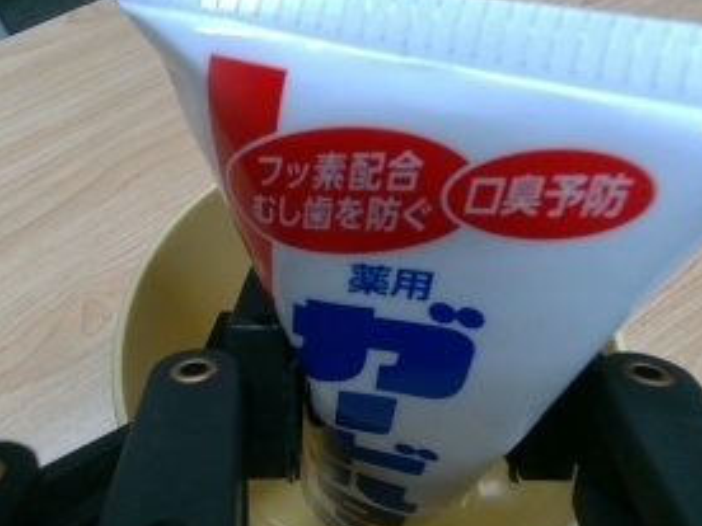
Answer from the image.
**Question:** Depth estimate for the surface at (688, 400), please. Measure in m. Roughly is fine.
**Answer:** 0.07m.

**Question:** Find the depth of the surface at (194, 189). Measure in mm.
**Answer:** 234mm.

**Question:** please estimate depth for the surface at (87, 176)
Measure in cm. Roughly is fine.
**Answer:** 23cm.

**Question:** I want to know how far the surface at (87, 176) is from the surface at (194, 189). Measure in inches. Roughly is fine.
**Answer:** 2in.

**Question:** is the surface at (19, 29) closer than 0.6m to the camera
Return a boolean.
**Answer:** False

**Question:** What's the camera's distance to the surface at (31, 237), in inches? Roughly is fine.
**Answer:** 9in.

